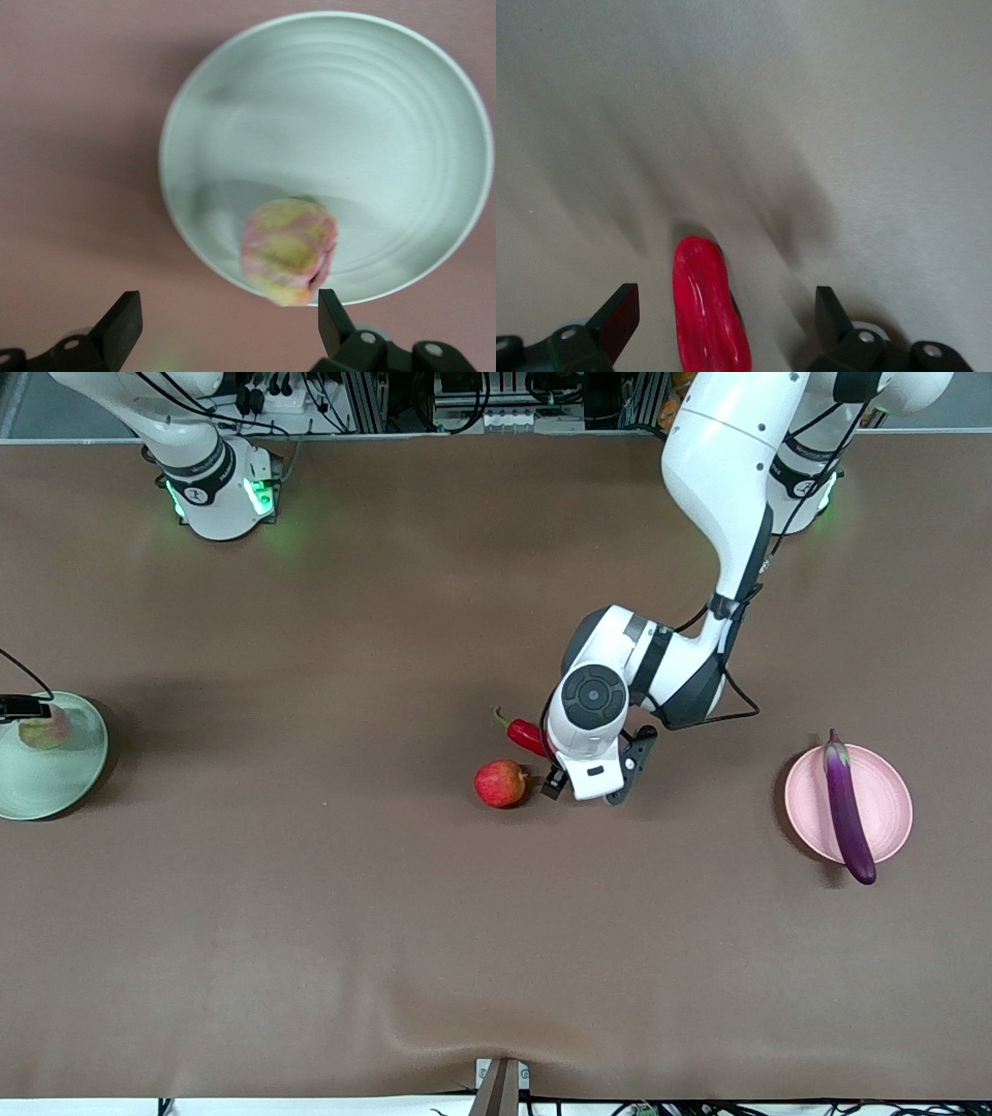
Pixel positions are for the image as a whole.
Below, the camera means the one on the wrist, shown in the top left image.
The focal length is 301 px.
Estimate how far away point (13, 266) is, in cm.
35.7
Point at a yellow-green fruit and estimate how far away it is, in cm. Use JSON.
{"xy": [288, 249], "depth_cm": 18.9}
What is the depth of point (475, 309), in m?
0.265
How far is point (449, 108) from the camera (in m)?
0.190
